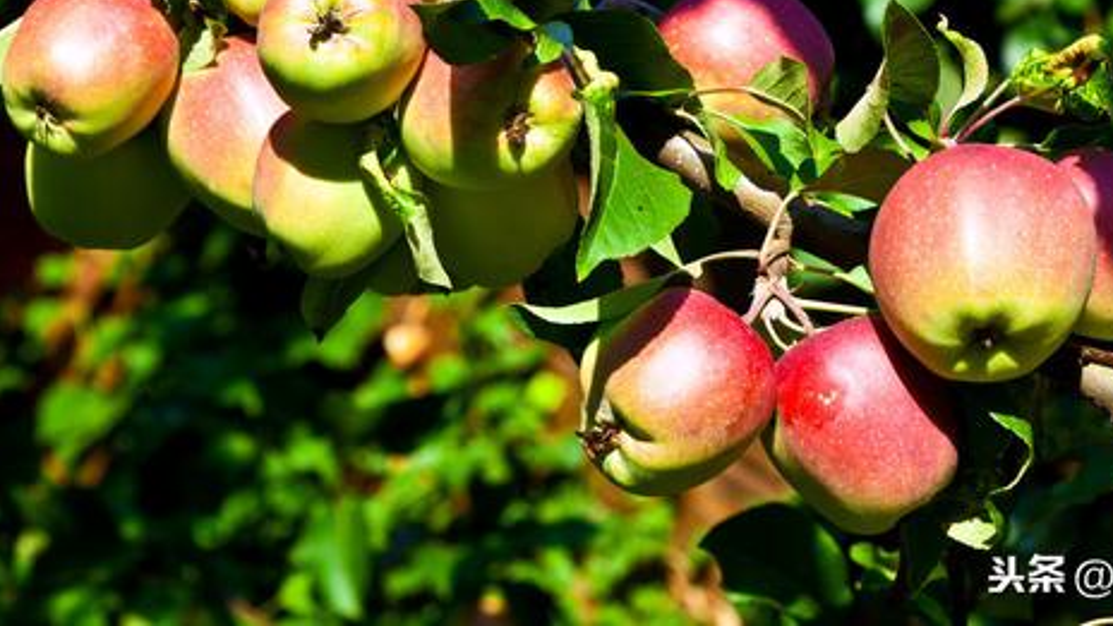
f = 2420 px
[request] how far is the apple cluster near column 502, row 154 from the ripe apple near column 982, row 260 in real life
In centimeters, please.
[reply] That's roughly 14.3 cm.
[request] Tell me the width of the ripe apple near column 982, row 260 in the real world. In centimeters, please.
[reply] Around 6.9 cm, I'd say.
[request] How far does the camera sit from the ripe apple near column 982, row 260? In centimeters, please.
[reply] I'd say 70.3 cm.
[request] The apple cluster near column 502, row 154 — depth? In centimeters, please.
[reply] About 71.5 cm.
